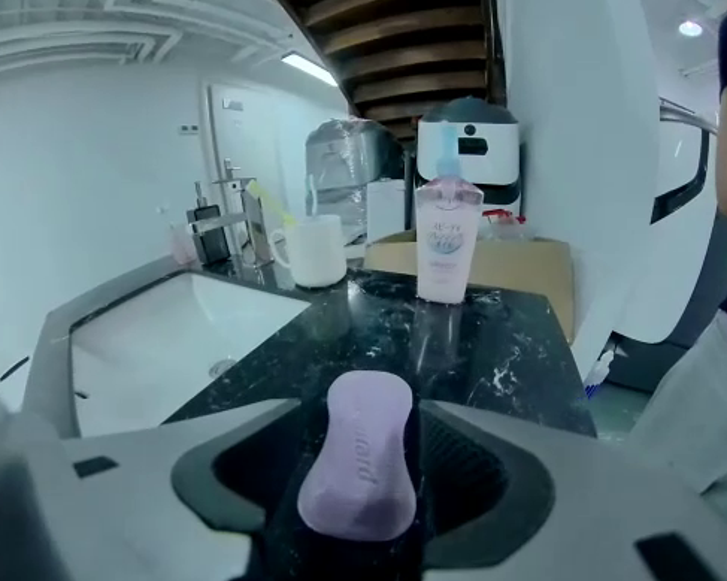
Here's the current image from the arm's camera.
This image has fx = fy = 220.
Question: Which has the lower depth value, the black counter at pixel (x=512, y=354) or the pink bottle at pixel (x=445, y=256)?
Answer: The black counter

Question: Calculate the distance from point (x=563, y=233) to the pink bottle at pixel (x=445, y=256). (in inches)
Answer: 26.3 inches

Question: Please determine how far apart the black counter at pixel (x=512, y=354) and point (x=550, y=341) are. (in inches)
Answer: 2.1 inches

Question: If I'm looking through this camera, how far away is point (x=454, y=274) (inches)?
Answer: 9.5 inches

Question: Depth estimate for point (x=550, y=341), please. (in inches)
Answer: 7.3 inches

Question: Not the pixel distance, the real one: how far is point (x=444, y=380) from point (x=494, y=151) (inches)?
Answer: 45.4 inches

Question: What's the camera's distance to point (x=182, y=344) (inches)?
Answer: 15.4 inches

